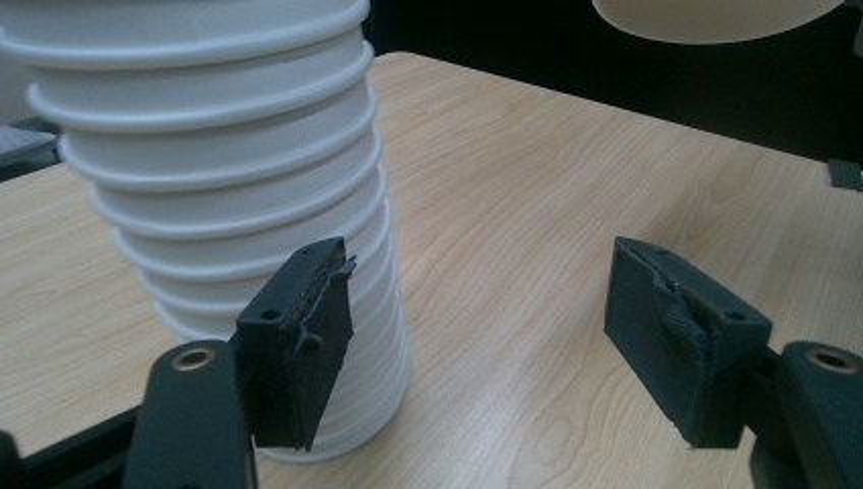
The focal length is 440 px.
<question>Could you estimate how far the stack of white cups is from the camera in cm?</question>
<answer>10.1 cm, roughly.</answer>
